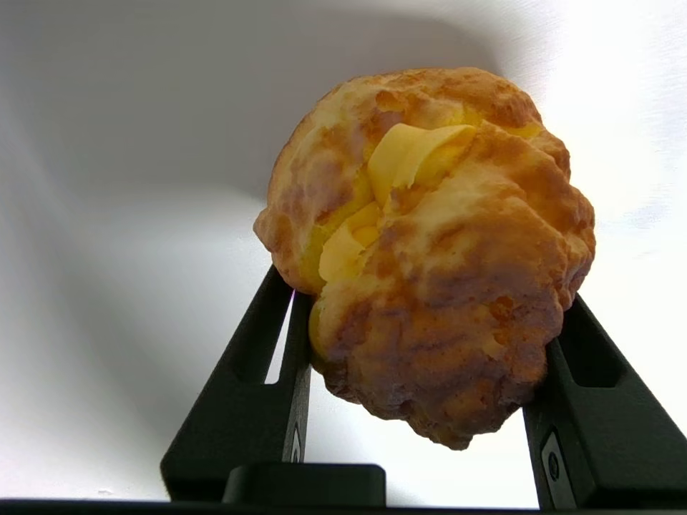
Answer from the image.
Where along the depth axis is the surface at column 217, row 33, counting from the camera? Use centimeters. I'd say 11 cm.
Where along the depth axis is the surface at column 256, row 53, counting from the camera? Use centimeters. I'd say 12 cm.
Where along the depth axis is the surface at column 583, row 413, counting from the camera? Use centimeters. I'd say 8 cm.
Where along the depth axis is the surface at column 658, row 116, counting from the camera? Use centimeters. I'd say 12 cm.
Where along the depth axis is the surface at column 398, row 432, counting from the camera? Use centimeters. I'd say 21 cm.
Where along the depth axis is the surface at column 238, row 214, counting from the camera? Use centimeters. I'd say 14 cm.
